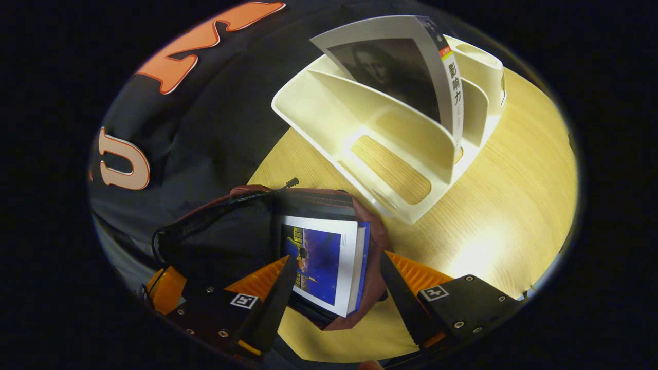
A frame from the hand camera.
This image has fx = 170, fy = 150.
Q: I need to know which of pixel (272, 130) and pixel (233, 297) is farther from the camera. Tell me briefly.
A: Pixel (272, 130) is the more distant one.
Q: distance from camera to pixel (411, 160)? Tell me briefly.
A: I'd say 24.1 cm.
Q: Okay, how far behind pixel (441, 288) does pixel (386, 188) sit? Tell me briefly.
A: Approximately 19.8 cm.
Q: Judging from the image, how far is pixel (273, 284) from pixel (217, 110)? Tell me briefly.
A: Approximately 44.0 cm.
